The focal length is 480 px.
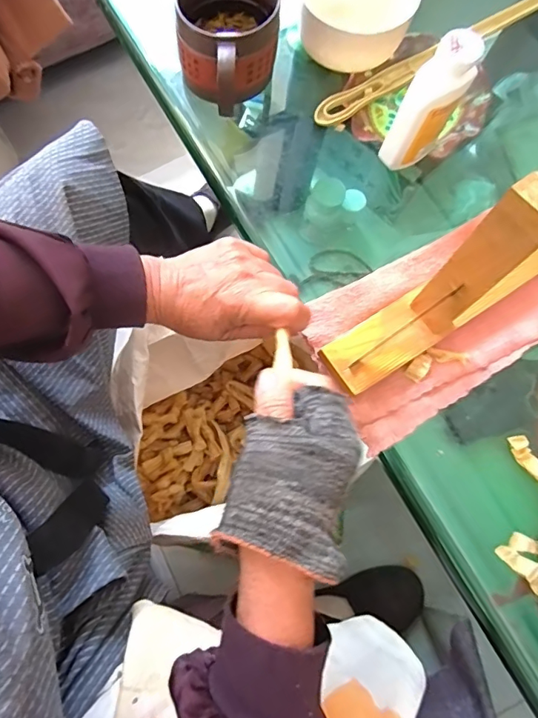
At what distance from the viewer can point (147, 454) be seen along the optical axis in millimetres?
696

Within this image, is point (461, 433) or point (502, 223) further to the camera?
point (461, 433)

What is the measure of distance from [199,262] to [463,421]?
496mm

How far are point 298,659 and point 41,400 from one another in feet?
1.097

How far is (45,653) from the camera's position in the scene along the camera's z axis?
0.257m

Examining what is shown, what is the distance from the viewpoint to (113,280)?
336 mm

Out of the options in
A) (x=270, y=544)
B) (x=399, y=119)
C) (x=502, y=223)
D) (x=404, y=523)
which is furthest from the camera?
(x=404, y=523)

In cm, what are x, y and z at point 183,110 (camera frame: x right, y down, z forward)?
(-13.3, -38.0, 70.3)

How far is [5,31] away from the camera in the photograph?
652mm

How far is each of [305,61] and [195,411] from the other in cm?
46.8

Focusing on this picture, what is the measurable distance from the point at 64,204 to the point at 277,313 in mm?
259

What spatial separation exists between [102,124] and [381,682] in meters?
1.053

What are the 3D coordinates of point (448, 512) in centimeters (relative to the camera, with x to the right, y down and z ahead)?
(24.7, 21.3, 71.7)

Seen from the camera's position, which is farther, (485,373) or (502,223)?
(485,373)

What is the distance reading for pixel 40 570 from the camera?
317 mm

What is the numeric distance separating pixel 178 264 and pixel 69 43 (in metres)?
0.841

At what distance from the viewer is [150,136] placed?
38.24 inches

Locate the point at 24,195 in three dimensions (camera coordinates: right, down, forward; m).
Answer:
(-0.236, -0.158, 0.428)

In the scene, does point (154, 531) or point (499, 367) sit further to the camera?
point (154, 531)

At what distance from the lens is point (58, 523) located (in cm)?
33.0

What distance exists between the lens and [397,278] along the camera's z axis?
429 millimetres

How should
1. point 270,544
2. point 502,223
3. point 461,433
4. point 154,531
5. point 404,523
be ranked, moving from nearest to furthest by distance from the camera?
1. point 270,544
2. point 502,223
3. point 154,531
4. point 461,433
5. point 404,523

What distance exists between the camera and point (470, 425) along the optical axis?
70.1 centimetres
